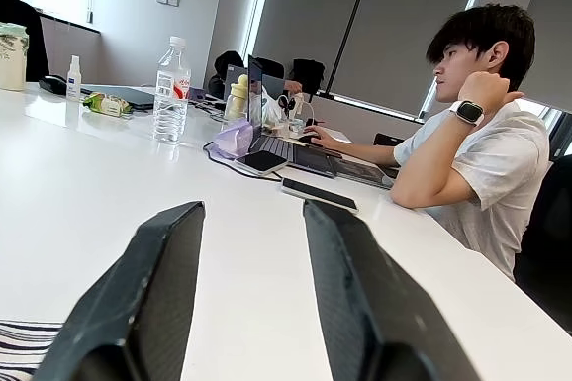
(1) If this photo were flipped horizontally, which side would the cup be on, right or left?
Solution: Right.
(2) Which direction, right or left from the camera's perspective, does the purple pouch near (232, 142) travel if someone pushes it directly toward the cup?
Solution: Left.
(3) Scanning this photo from top to bottom, which do you reach first, the phone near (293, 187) or the cup?
Solution: The cup.
(4) With image rows numbered from the top starting at zero, is the row number of the laptop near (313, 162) smaller than that of the cup?
Solution: No.
